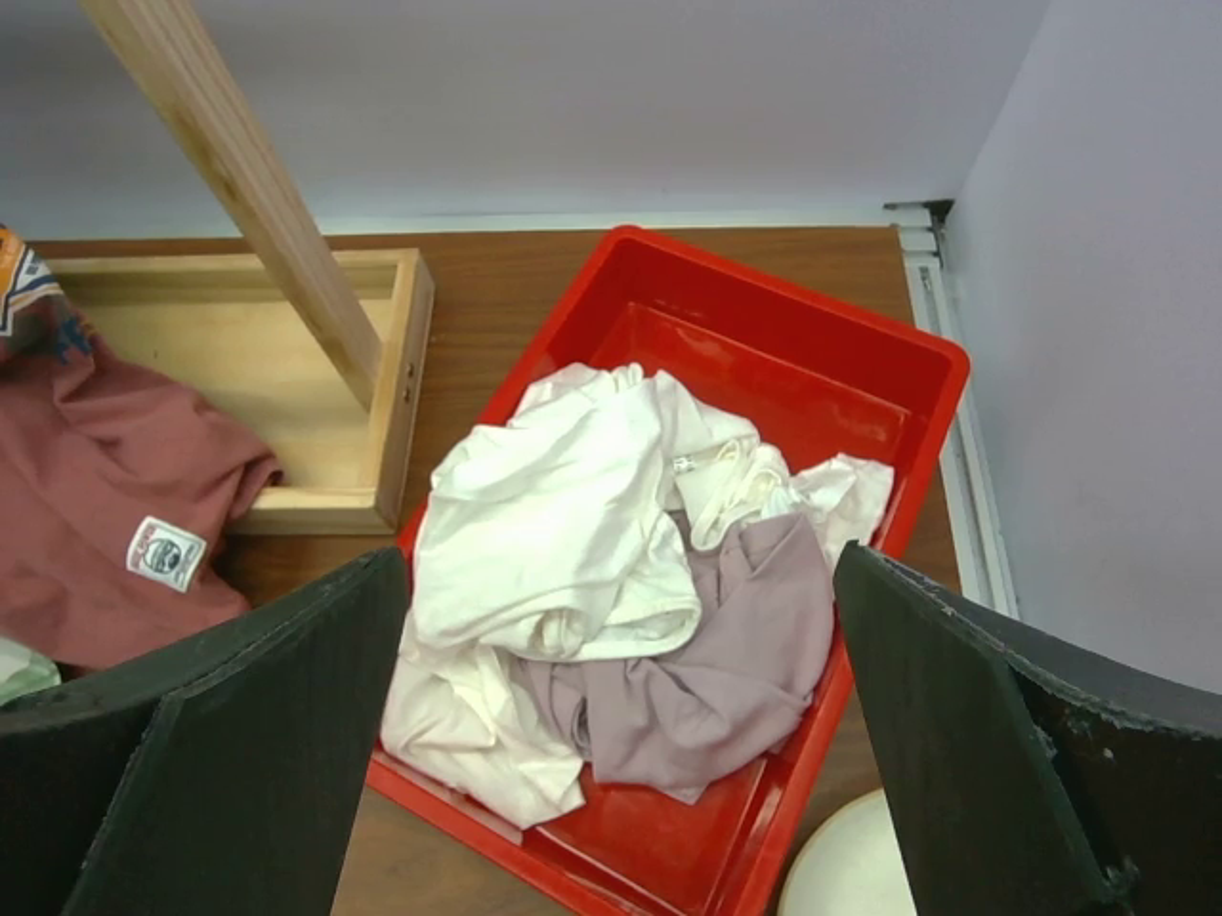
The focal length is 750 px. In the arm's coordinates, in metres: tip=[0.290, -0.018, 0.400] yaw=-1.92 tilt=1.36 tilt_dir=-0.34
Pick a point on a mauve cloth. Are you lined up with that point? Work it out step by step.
Mauve cloth: at (673, 720)
Where the gripper would land if lowered straight down: (657, 761)
Offset right in the image ≈ 0.010 m
Offset up in the image ≈ 0.021 m
Image right, in the arm's axes = (cos(yaw), sin(yaw)) = (cos(-1.92), sin(-1.92)) = (-0.342, -0.940)
Image up, in the arm's axes = (-sin(yaw), cos(yaw)) = (0.940, -0.342)
Move = offset right × image right + offset up × image up = 0.010 × (-0.342, -0.940) + 0.021 × (0.940, -0.342) = (0.016, -0.017) m
New position = tip + move = (0.290, -0.018) + (0.016, -0.017) = (0.306, -0.035) m
Length of the move = √(0.016² + (-0.017)²) = 0.023 m
Lined up (within 0.02 m)? 0.023 ≥ 0.02, so no
